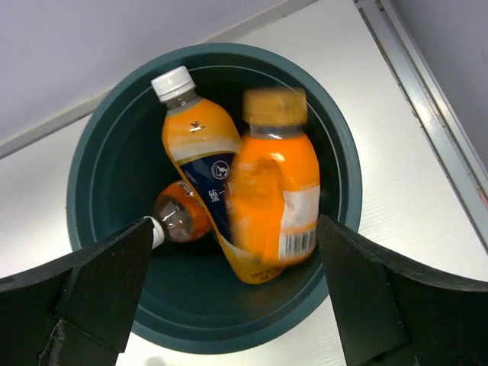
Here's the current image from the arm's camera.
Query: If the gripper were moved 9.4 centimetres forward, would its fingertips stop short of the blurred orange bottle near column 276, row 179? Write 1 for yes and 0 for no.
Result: 0
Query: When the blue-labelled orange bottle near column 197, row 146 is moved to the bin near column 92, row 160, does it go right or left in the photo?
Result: left
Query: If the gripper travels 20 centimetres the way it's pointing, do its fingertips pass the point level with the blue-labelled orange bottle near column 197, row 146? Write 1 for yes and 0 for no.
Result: 1
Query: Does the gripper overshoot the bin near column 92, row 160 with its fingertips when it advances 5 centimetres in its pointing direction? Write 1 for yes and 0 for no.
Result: 0
